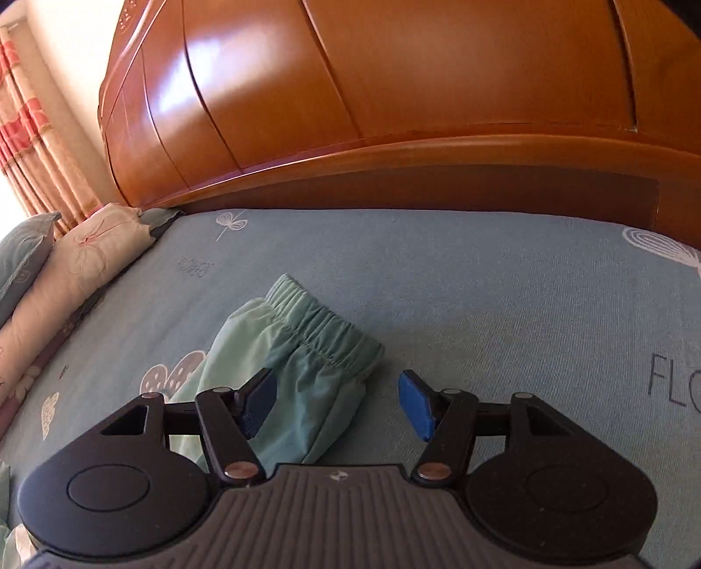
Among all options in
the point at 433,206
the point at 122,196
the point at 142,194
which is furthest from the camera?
the point at 122,196

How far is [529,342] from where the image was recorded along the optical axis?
148 mm

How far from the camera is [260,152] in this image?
432mm

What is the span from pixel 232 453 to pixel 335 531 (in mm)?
30

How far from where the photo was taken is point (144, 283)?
0.521 meters

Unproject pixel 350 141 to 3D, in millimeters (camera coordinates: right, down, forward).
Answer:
(13, -173, 322)

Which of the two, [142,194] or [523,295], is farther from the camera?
[142,194]

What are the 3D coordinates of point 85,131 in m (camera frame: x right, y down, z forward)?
(-1.686, -1.143, 1.468)

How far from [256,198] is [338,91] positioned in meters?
0.242

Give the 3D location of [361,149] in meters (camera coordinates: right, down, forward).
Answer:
(0.021, -0.142, 0.280)

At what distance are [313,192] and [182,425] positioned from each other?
13.92 inches

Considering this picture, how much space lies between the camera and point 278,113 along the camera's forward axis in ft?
1.179

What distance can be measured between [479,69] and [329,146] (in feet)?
0.617

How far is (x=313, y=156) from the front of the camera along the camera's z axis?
12.81 inches

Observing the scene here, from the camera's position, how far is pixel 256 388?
0.354ft

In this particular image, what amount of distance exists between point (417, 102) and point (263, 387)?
0.270 m

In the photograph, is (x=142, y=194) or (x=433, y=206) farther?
(x=142, y=194)

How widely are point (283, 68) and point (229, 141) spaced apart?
0.189 m

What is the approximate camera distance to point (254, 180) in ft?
1.391

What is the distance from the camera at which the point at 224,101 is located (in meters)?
0.402

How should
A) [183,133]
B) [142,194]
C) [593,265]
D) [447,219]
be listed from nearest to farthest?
[593,265] < [447,219] < [183,133] < [142,194]

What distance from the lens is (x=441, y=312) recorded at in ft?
0.617

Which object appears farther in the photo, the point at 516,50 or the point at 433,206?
the point at 433,206
